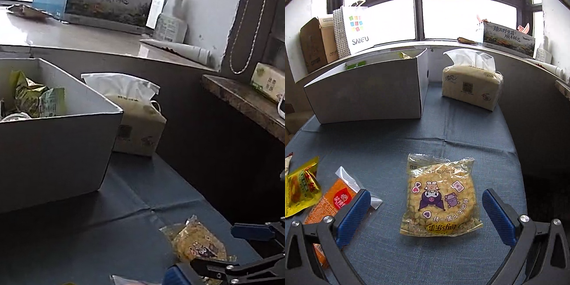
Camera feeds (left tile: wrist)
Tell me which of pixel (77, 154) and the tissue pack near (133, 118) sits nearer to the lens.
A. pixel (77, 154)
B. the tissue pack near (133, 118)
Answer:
A
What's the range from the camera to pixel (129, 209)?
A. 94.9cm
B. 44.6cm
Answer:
B
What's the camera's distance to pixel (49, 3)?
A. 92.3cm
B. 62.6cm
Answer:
A
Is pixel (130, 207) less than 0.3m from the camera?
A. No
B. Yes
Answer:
A
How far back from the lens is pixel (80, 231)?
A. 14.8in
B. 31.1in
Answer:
A
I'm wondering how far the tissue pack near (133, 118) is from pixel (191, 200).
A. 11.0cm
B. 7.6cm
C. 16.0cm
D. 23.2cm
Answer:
C
